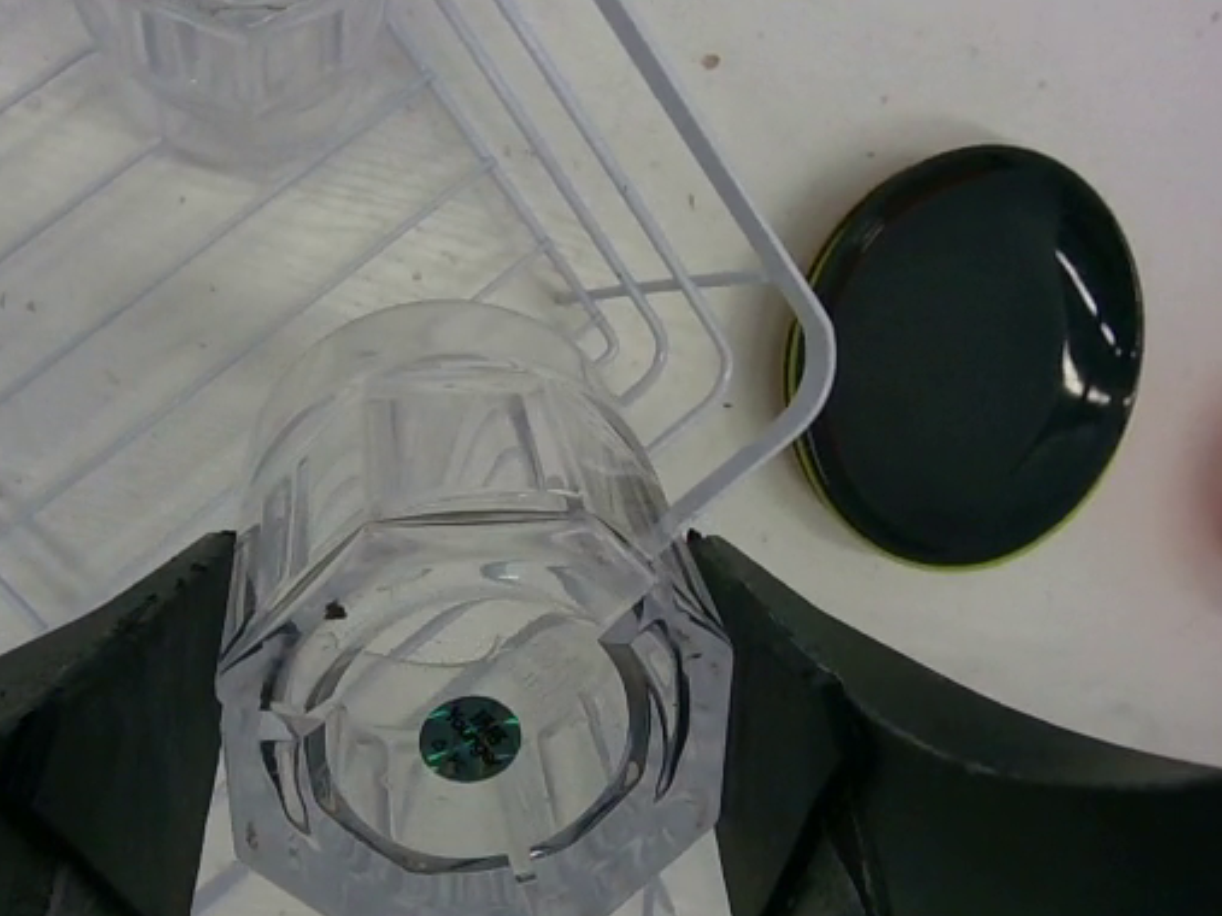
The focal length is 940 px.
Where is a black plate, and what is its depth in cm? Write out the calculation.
Position in the image: (977, 290)
Edge pixels: (958, 564), (987, 148)
Span in the image = sqrt((987 - 958)^2 + (564 - 148)^2) = 417 px
Real span: about 14.8 cm
Distance = focal length * real span / span in the image = 940 * 14.8 / 417 = 33.4 cm
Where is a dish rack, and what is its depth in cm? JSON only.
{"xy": [13, 324], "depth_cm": 27.8}
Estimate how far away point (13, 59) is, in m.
0.267
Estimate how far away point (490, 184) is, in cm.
30.7
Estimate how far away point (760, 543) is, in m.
0.354
